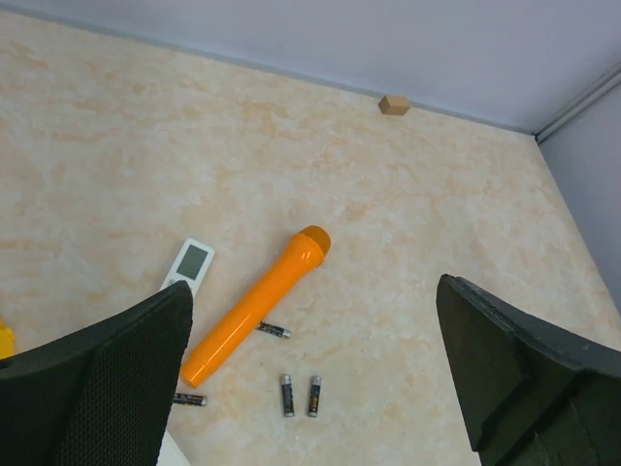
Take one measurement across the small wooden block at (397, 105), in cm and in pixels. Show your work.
True size ~ 5.7 cm
Opposite edges: (378, 105), (409, 105)
Size in the image = 409 - 378 = 31 px
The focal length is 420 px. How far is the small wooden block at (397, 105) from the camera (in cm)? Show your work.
Depth = focal length * true size / size in the image = 420 * 5.7 / 31 = 77.2 cm
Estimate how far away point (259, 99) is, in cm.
64.3
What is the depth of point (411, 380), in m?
0.53
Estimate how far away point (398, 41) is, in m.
0.71
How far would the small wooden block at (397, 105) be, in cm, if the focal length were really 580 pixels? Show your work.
Depth = focal length * true size / size in the image = 580 * 5.7 / 31 = 106.6 cm
